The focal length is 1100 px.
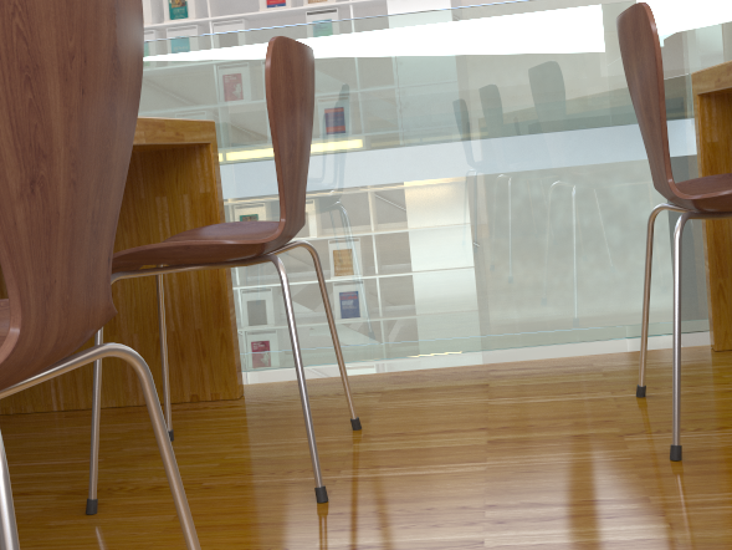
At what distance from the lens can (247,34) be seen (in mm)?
2434

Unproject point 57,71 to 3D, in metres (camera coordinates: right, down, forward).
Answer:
(-0.22, -0.14, 0.77)

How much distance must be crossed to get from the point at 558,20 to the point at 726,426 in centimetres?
100

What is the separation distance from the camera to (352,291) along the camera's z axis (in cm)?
249

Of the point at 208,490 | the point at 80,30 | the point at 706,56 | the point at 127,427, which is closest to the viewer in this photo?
the point at 80,30

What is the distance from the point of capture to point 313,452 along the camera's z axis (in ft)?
5.40

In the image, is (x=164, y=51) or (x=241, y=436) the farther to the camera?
(x=164, y=51)

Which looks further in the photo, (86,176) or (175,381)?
(175,381)

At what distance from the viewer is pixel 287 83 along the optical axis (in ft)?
5.44

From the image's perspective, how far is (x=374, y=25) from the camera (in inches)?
95.3

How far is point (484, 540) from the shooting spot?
143 centimetres

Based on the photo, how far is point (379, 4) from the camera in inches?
330

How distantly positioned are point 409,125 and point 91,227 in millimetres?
1630

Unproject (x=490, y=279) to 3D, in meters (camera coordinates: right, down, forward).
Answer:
(0.28, 0.01, 2.48)

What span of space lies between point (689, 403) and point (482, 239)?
641 mm

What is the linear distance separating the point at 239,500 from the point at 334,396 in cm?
67

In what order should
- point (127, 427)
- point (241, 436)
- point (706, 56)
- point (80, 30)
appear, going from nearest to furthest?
point (80, 30) < point (241, 436) < point (127, 427) < point (706, 56)

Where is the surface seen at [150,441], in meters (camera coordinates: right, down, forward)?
(-0.41, 0.32, 2.11)

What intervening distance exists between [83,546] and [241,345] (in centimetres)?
100

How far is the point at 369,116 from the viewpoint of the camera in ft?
8.02

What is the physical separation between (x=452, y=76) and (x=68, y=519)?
1279 millimetres

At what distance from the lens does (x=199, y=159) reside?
2.34 m

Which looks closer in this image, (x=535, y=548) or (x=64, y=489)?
(x=535, y=548)
